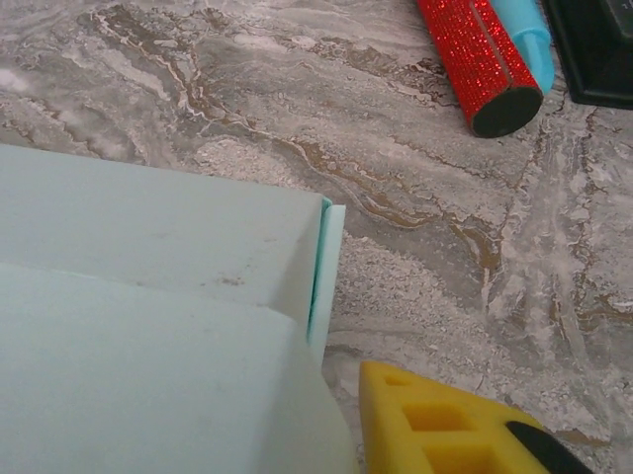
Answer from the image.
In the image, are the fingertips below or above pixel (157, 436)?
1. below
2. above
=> 2
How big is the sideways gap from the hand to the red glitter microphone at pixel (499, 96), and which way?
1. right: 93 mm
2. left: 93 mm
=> 1
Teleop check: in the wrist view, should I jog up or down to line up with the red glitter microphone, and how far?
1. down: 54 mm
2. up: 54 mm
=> 2
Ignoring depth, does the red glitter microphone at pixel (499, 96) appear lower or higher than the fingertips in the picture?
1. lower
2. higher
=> 2
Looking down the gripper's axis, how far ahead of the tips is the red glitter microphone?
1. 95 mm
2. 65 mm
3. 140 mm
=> 3
